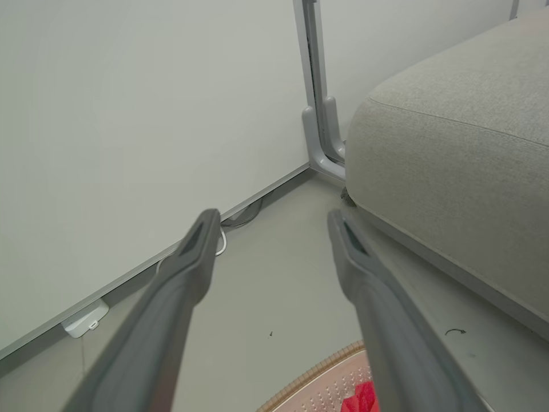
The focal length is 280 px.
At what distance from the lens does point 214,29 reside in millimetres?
521

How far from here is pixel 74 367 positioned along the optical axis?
0.582 metres

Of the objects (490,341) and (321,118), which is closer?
(490,341)

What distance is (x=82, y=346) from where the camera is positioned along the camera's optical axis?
61.5cm

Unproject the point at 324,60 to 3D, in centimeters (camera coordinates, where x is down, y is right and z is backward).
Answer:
(-37.1, 12.8, -69.2)

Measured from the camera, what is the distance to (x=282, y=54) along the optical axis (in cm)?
62.1

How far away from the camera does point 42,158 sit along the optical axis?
46.3cm

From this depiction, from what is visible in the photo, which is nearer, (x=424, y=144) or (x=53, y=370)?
(x=424, y=144)

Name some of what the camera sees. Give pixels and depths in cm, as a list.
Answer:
- clothing (359,397): 35.8 cm

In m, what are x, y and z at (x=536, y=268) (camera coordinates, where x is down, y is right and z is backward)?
(0.076, 0.317, -0.319)

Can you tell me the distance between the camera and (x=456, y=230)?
1.308 ft

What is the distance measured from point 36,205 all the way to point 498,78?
76.5 centimetres

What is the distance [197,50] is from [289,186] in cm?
47.3

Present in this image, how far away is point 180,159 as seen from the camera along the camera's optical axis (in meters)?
0.598

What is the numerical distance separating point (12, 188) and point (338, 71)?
75.2 centimetres

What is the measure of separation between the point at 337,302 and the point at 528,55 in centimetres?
52.4

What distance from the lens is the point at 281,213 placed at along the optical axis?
0.796m

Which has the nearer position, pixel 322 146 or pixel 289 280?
pixel 289 280
